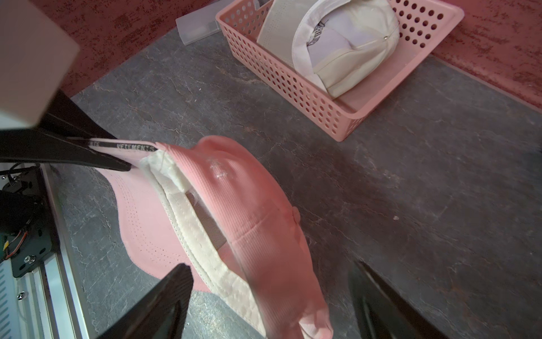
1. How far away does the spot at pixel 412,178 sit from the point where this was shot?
Approximately 287 millimetres
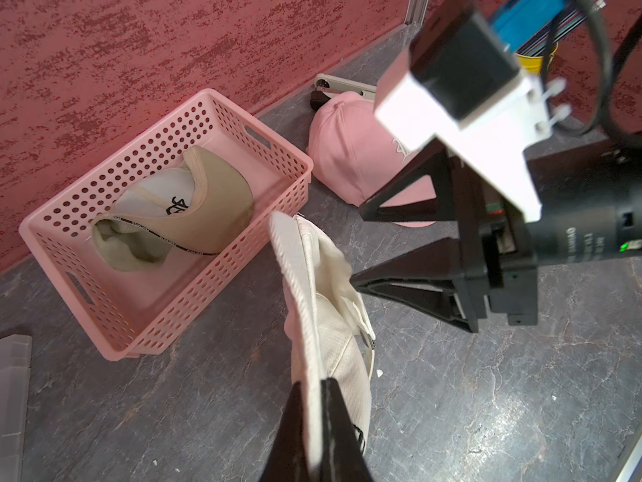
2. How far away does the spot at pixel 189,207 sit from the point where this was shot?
Approximately 435 millimetres
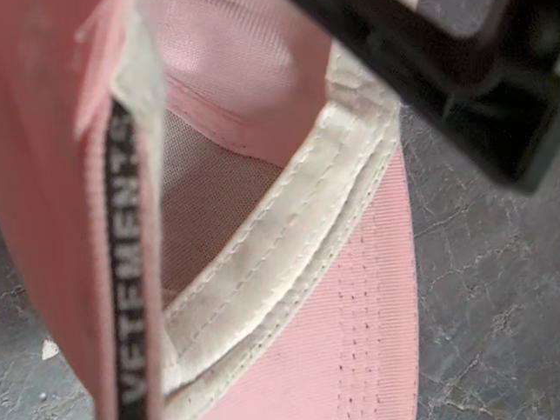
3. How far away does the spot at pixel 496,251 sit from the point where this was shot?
Approximately 431 millimetres
